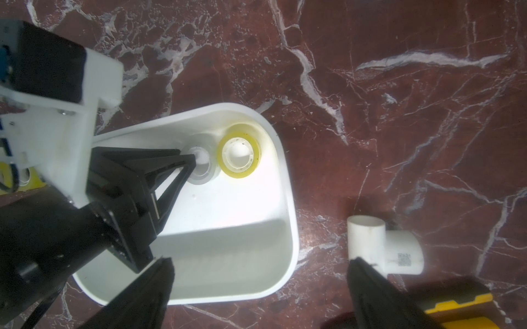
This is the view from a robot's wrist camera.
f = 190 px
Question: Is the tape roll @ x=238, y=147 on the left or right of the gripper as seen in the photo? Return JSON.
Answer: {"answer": "left"}

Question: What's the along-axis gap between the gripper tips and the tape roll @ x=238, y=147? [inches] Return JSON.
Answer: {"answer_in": 5.4}

